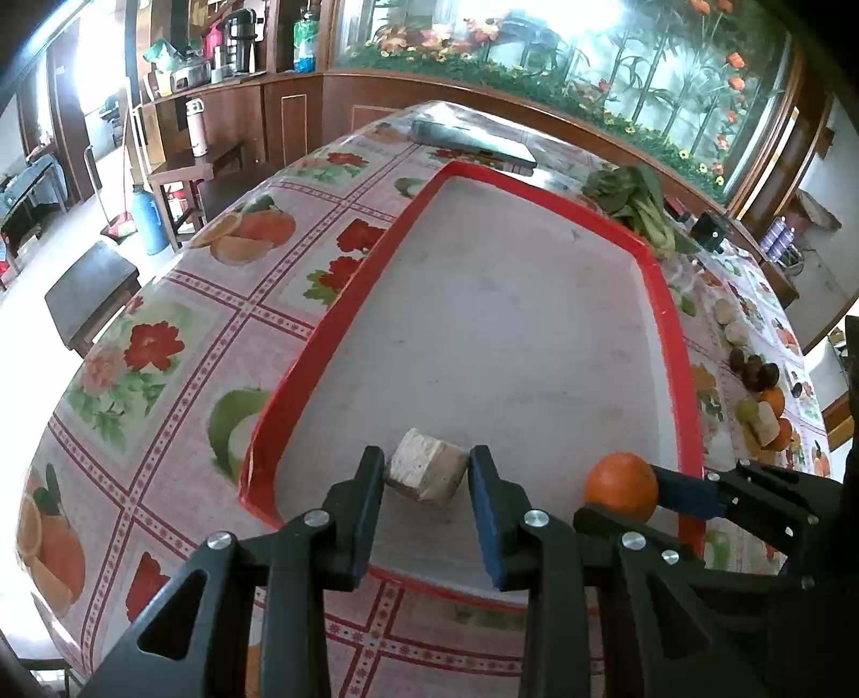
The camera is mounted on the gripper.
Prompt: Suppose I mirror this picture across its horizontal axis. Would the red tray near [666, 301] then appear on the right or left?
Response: Right

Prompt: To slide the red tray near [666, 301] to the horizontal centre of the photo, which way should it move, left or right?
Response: Left

